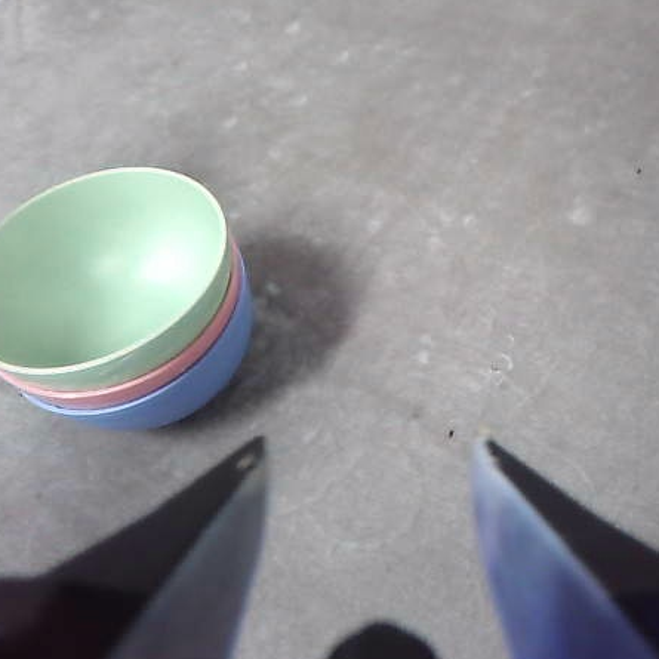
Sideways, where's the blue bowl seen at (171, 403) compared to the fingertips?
For the blue bowl seen at (171, 403): 4.3 inches to the left.
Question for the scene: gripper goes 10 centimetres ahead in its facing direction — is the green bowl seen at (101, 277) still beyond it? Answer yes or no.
Yes.
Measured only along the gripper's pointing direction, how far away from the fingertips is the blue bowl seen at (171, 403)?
Approx. 8.4 inches.
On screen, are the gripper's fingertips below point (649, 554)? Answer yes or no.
No.
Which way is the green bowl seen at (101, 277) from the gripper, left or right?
The green bowl seen at (101, 277)? left.
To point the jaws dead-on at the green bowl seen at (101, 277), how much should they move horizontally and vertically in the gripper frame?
Aligning the claw with the green bowl seen at (101, 277) in the gripper's own frame takes 7.1 inches to the left and 2.4 inches down.
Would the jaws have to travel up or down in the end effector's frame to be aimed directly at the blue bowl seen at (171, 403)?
In gripper coordinates, the vertical direction toward the blue bowl seen at (171, 403) is down.
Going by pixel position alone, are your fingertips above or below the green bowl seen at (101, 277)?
The fingertips appear below the green bowl seen at (101, 277) in the picture.
